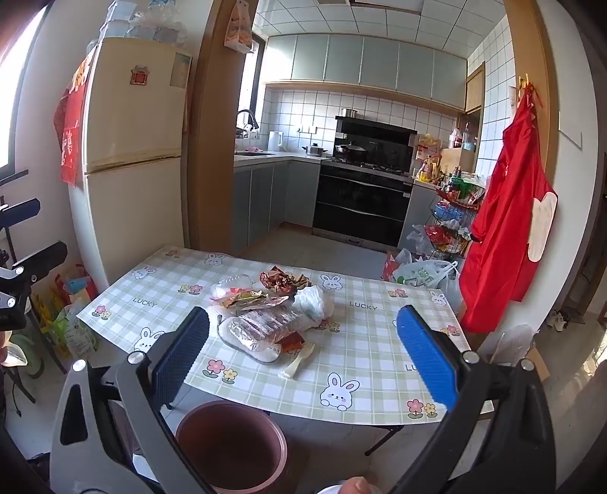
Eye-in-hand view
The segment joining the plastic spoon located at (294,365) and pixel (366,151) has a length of two hundred thirty centimetres.
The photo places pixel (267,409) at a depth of thirty-eight centimetres.
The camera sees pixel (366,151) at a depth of two hundred twenty-nine centimetres.
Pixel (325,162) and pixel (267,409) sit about two hundred eleven centimetres from each other.
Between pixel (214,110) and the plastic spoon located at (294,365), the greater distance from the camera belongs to pixel (214,110).
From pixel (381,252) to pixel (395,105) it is one hundred sixty-nine centimetres.
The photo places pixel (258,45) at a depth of two hundred six centimetres.
